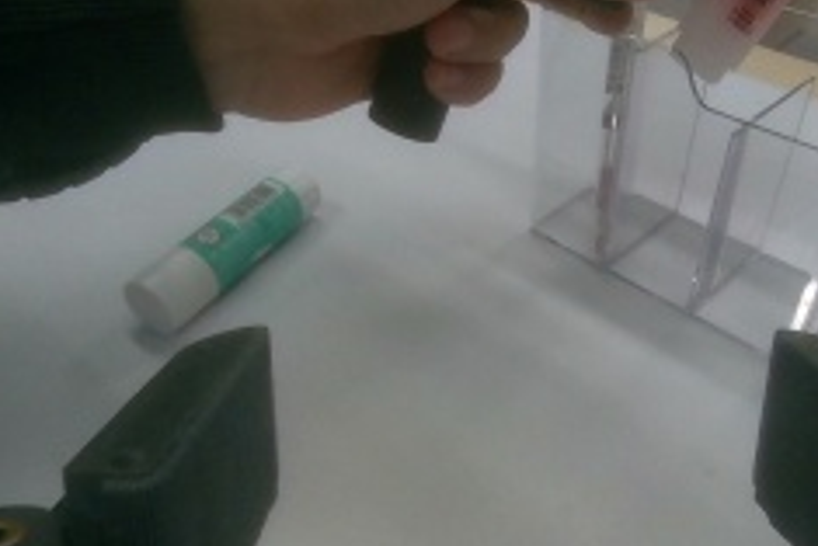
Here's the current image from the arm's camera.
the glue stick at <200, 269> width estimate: 2.5 cm.
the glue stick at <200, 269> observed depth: 29.5 cm.
